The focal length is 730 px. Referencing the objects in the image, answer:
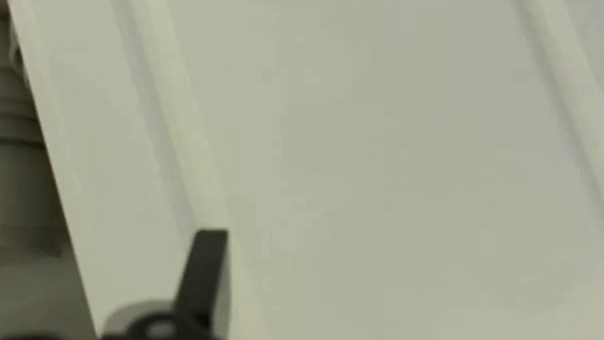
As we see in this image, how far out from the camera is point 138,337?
0.11m

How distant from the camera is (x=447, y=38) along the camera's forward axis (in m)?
0.48

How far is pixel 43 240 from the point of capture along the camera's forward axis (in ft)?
1.88

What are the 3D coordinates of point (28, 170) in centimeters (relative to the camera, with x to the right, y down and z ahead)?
(-21.9, 0.0, 57.8)

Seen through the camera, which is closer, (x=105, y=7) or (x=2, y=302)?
(x=105, y=7)

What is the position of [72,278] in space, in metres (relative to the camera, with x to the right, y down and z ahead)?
(-0.223, 0.105, 0.704)

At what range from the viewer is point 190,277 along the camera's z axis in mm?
135

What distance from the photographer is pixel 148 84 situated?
1.516 feet

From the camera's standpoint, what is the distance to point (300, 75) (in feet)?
1.54

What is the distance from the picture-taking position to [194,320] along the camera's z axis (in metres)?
0.12

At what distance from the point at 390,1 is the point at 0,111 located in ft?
1.06

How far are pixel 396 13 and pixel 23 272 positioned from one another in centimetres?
44.7

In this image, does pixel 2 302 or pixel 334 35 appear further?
pixel 2 302

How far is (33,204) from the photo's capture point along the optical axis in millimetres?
571

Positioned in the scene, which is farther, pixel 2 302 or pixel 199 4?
pixel 2 302

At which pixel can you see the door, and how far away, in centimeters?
(368, 72), 47.2 centimeters

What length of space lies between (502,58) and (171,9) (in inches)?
8.59

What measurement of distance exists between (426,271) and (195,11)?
0.22 m
